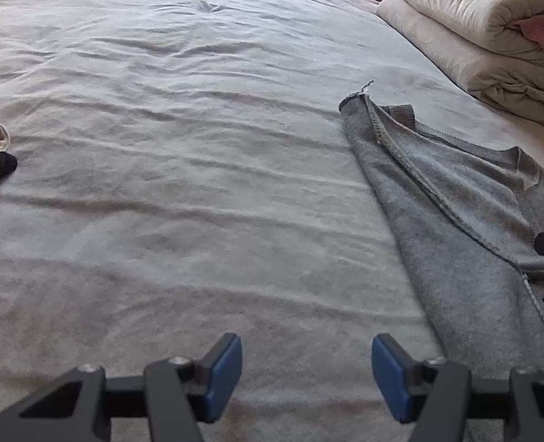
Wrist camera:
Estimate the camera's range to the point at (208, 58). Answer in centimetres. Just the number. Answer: 45.2
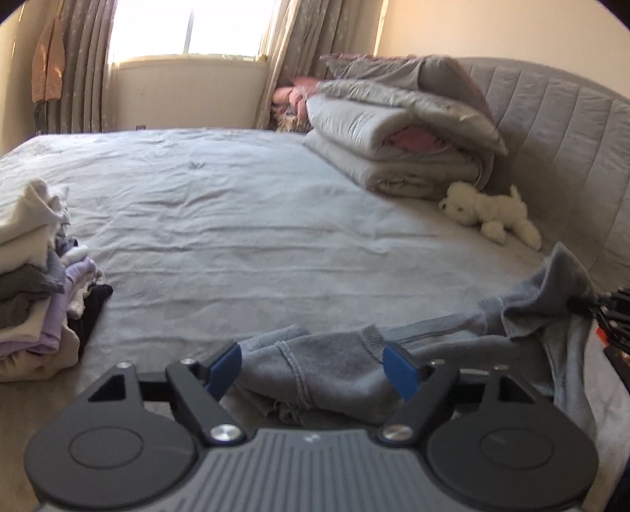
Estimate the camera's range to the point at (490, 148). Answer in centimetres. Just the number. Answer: 75.7
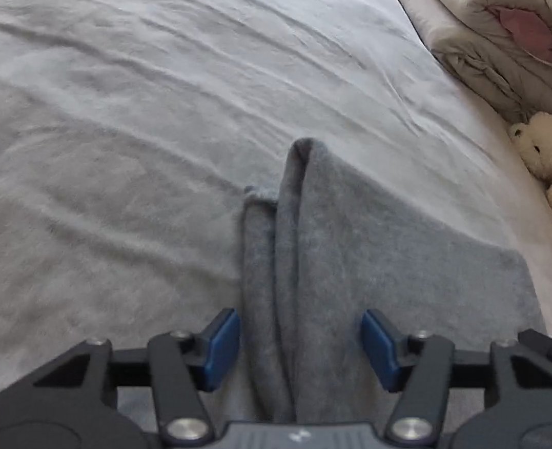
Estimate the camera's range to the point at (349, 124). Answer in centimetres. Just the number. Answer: 30.8
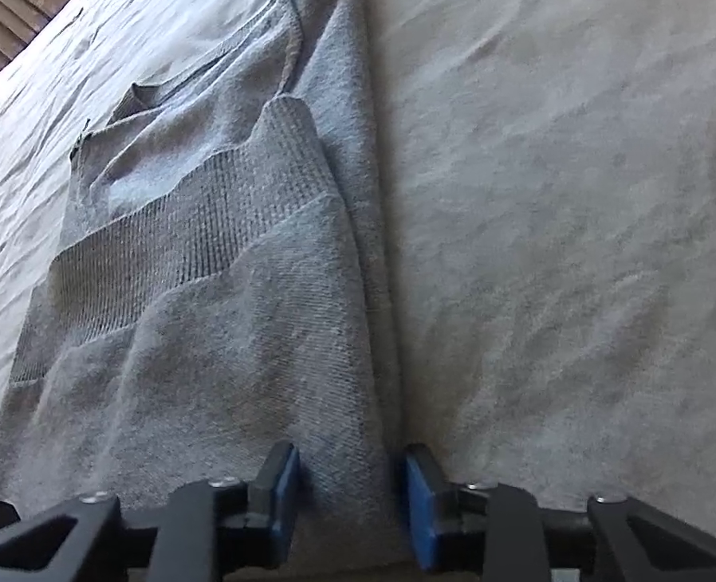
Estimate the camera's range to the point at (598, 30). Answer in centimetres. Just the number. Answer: 20.8
